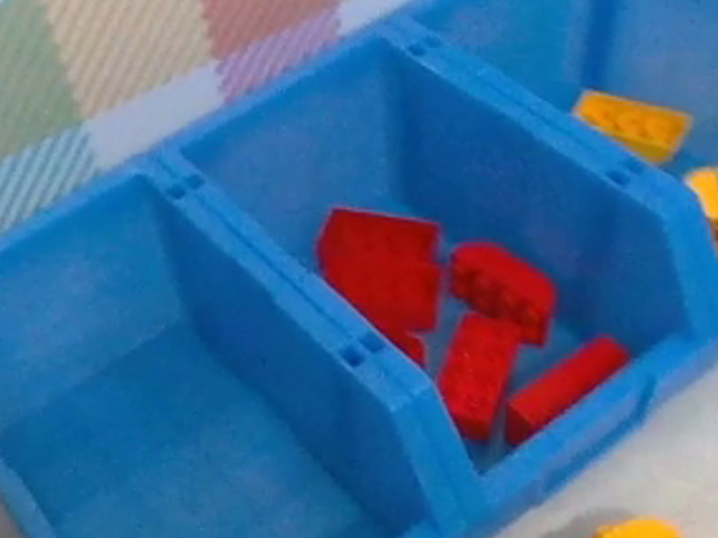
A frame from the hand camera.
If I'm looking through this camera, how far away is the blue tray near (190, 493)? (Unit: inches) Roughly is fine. 19 inches.
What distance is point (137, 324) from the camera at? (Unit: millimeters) 539 millimeters.
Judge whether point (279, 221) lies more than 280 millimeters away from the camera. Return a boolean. True
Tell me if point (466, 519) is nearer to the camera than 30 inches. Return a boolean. True
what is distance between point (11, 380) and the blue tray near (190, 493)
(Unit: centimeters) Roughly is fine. 11 centimeters.
